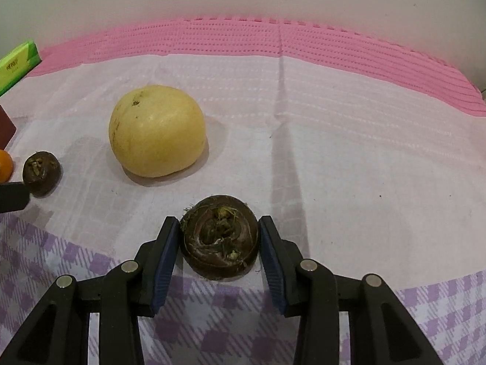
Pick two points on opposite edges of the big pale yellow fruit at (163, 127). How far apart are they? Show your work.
Real size ≈ 7.0 cm
Edges: (110, 145), (203, 114)
Size in the image = √((203 − 110)² + (145 − 114)²) = 98 px
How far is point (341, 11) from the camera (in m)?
0.322
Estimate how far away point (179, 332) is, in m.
0.102
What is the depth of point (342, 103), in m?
0.217
